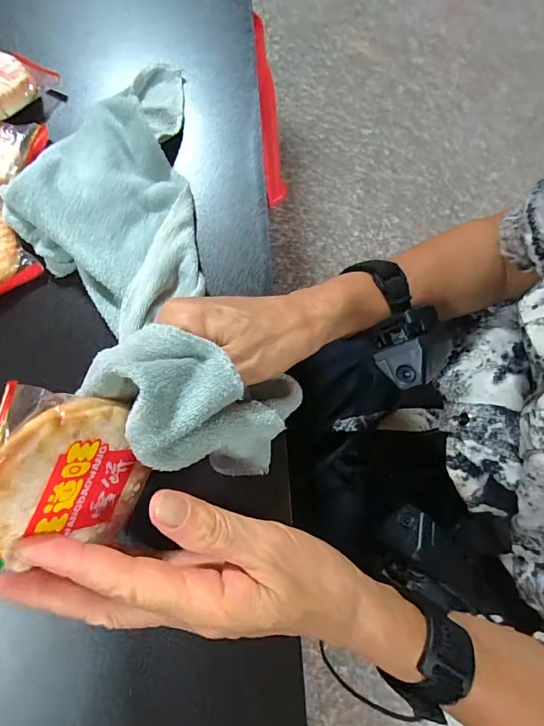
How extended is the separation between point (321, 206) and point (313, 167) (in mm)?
138

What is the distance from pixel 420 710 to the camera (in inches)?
8.73

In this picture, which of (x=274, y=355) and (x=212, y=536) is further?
(x=274, y=355)

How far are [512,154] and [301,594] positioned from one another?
1.43 metres

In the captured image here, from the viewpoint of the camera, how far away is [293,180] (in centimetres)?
117.9

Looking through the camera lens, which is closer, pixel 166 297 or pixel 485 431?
pixel 166 297

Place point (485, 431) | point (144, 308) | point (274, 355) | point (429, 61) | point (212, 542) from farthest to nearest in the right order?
1. point (429, 61)
2. point (485, 431)
3. point (144, 308)
4. point (274, 355)
5. point (212, 542)

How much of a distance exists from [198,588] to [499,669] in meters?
0.19

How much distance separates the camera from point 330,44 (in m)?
1.33

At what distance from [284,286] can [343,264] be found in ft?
0.60

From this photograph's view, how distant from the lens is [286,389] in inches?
10.10

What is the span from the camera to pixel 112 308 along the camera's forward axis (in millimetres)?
266

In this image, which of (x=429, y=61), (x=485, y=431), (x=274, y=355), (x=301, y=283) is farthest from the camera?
(x=429, y=61)

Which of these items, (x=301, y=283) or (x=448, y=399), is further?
(x=301, y=283)

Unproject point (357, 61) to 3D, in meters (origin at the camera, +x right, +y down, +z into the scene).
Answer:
(0.287, -1.024, 1.328)

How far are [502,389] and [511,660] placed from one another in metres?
0.17

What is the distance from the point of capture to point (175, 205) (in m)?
0.29

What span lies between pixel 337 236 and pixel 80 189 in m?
0.97

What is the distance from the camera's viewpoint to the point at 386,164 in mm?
1211

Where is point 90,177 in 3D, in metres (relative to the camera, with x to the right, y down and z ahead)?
(-0.129, -0.131, 0.266)

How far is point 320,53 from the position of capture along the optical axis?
130.9cm

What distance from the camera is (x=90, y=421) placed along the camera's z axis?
16.8cm

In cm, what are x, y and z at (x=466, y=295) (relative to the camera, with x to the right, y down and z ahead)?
(14.9, -5.3, 31.6)
